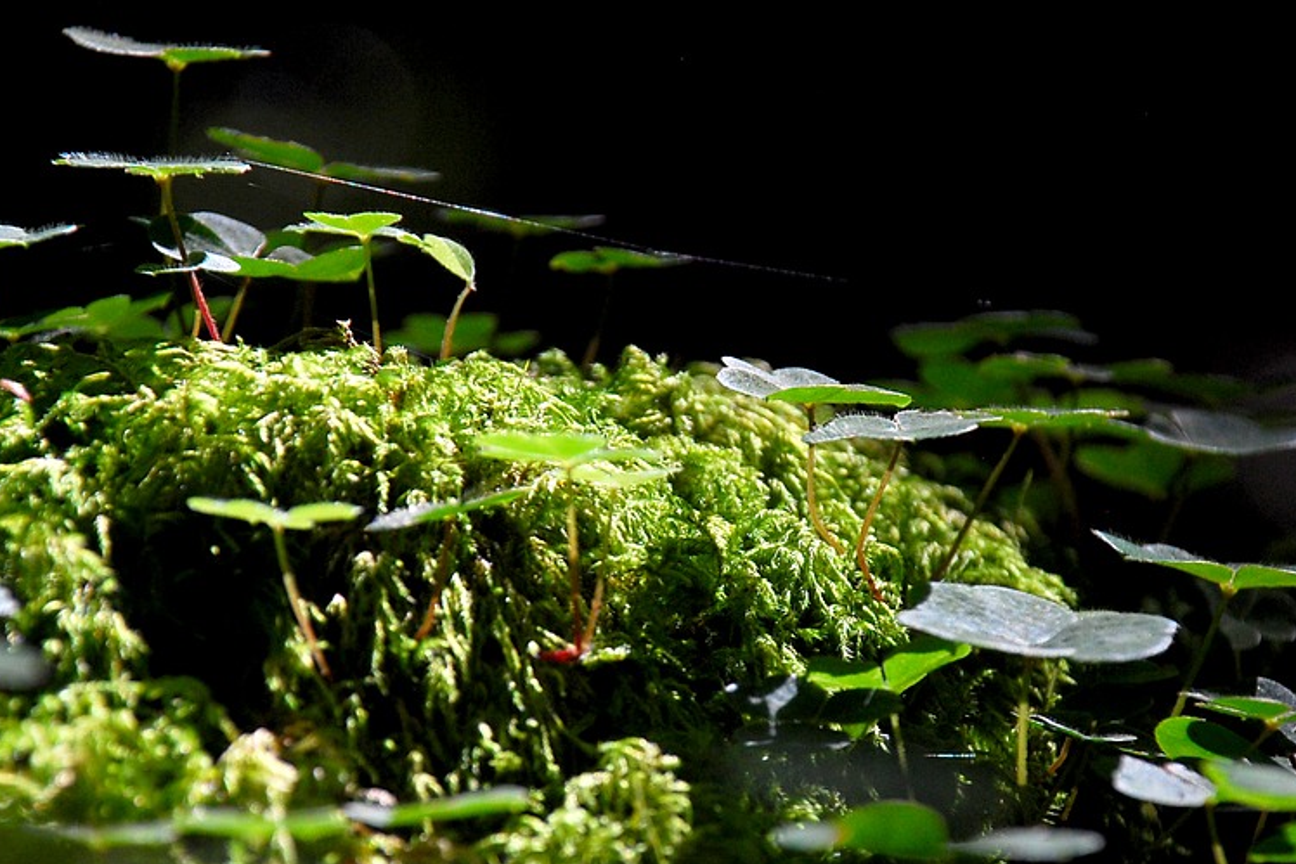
Which sits in front relative to the camera, the small seedling near (588, 475) or the slender stalk near (870, 523)?
The small seedling
What's the minimum gripper opening that fits around the small seedling near (588, 475)?
0.8 in
